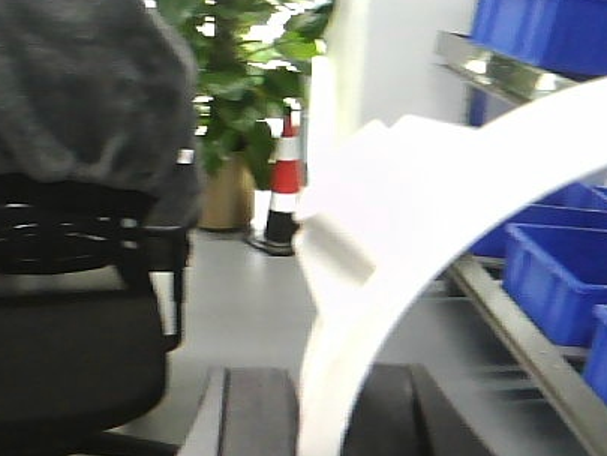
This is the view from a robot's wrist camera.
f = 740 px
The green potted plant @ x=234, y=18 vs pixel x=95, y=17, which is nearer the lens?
Pixel x=95, y=17

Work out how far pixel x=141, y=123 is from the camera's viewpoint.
5.0 feet

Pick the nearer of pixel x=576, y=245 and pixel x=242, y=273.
Pixel x=576, y=245

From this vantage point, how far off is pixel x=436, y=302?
7.9 feet

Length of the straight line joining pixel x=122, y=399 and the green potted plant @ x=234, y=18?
5.3 feet

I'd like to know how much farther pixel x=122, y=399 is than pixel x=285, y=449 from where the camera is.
3.9 feet

